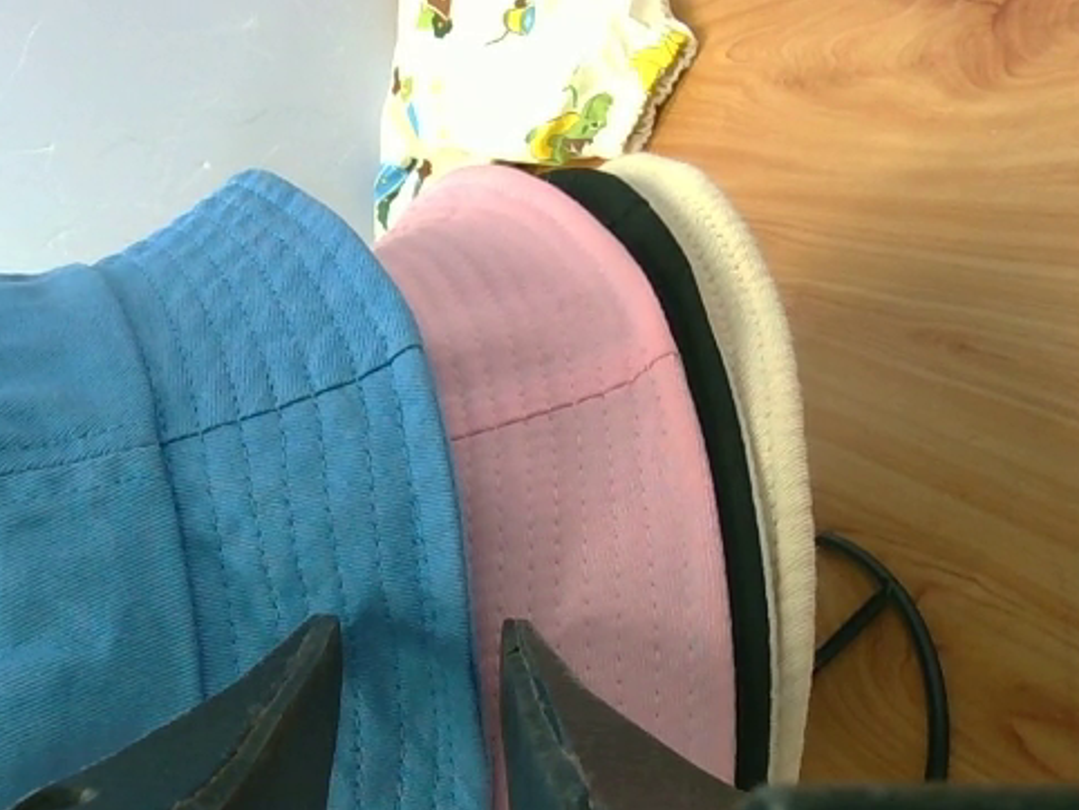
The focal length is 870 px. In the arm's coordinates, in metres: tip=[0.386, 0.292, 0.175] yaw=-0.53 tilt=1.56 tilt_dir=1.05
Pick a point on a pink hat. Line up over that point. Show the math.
Pink hat: pixel (580, 459)
Where the gripper would land: (419, 641)
Offset right in the image: about 0.023 m
Offset up in the image: about 0.033 m
Image right, in the arm's axes = (cos(yaw), sin(yaw)) = (cos(-0.53), sin(-0.53)) = (0.863, -0.506)
Image up, in the arm's axes = (-sin(yaw), cos(yaw)) = (0.506, 0.863)
Move = offset right * image right + offset up * image up = 0.023 * (0.863, -0.506) + 0.033 * (0.506, 0.863) = (0.037, 0.017) m
Goal = tip + move = (0.386, 0.292) + (0.037, 0.017) = (0.423, 0.309) m
Length of the move = sqrt(0.037^2 + 0.017^2) = 0.041 m
Already lined up (within 0.02 m)? 0.041 >= 0.02, so no
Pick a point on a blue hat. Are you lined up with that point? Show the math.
Blue hat: pixel (48, 500)
Where the gripper would land: (419, 641)
Offset right in the image: about -0.015 m
Offset up in the image: about 0.016 m
Image right, in the arm's axes = (cos(yaw), sin(yaw)) = (cos(-0.53), sin(-0.53)) = (0.863, -0.506)
Image up, in the arm's axes = (-sin(yaw), cos(yaw)) = (0.506, 0.863)
Move = offset right * image right + offset up * image up = -0.015 * (0.863, -0.506) + 0.016 * (0.506, 0.863) = (-0.005, 0.021) m
Goal = tip + move = (0.386, 0.292) + (-0.005, 0.021) = (0.381, 0.313) m
Length of the move = sqrt((-0.005)^2 + 0.021^2) = 0.022 m
Lined up (within 0.02 m)? 0.022 >= 0.02, so no
